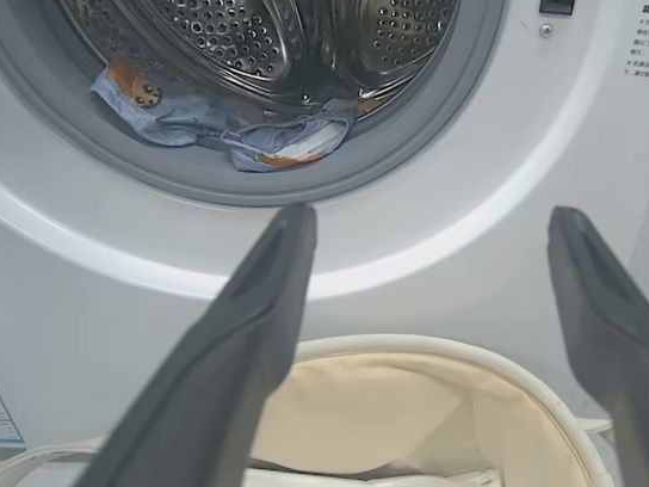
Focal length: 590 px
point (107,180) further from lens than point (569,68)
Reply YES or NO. YES
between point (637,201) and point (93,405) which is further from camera point (93,405)
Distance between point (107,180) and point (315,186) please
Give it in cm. 14.5 cm
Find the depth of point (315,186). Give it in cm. 43.2 cm
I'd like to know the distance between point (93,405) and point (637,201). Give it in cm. 48.9 cm
